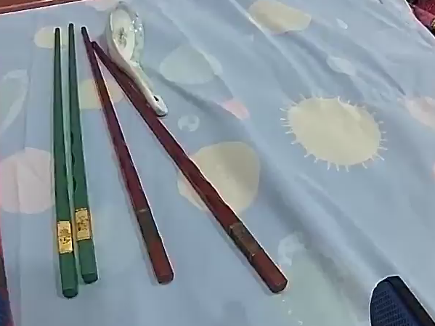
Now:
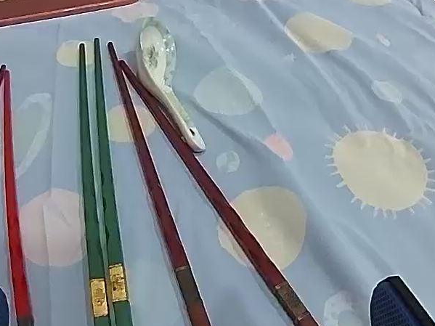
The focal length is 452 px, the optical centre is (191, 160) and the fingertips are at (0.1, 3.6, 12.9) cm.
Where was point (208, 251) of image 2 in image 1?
[168, 197]
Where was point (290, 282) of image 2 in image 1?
[244, 223]
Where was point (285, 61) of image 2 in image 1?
[246, 40]
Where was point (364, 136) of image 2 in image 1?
[318, 102]
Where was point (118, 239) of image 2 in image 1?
[85, 188]
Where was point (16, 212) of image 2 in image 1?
out of view
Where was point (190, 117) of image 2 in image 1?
[155, 87]
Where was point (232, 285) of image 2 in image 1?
[190, 226]
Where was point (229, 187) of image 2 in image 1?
[190, 144]
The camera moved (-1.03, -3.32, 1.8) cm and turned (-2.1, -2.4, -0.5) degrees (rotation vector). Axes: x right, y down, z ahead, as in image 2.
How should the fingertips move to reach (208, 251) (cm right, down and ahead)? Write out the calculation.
Same point in image 1: (168, 197)
Lens distortion: small
Without the rotation = (168, 197) rotated by (2.1, 2.4, 0.5) degrees = (187, 180)
Disparity in y = 180 - 251 = -71 px
Pixels from centre = 180 - 160 = 20 px
Depth = (focal length * move down - pixels from centre * move ahead) / disparity = (452 * (-3.32) - 20 * 1.8) / (-71) = (-1500.64 - 36) / (-71) = -1536.64 / (-71) = 21.6 cm
Right of the camera = (x - centre x) * depth / focal length = (208 - 191) * 21.6 / 452 = 0.8 cm
Down from the camera = (y - centre y) * depth / focal length = (251 - 160) * 21.6 / 452 = 4.3 cm
Offset = (right, down, depth) - fingertips = (0.8, 4.3, 21.6) - (0.1, 3.6, 12.9) = (0.7, 0.7, 8.7) cm
Between the fingers? no
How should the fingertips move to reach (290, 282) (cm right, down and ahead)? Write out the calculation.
Same point in image 1: (244, 223)
Lens distortion: small
Without the rotation = (244, 223) rotated by (2.1, 2.4, 0.5) degrees = (263, 207)
Disparity in y = 207 - 282 = -75 px
Pixels from centre = 207 - 160 = 47 px
Depth = (focal length * move down - pixels from centre * move ahead) / disparity = (452 * (-3.32) - 47 * 1.8) / (-75) = (-1500.64 - 84.6) / (-75) = -1585.24 / (-75) = 21.1 cm
Right of the camera: about 4.8 cm
Down from the camera: about 6.0 cm
Offset = (right, down, depth) - fingertips = (4.8, 6.0, 21.1) - (0.1, 3.6, 12.9) = (4.7, 2.4, 8.2) cm
Between the fingers? no
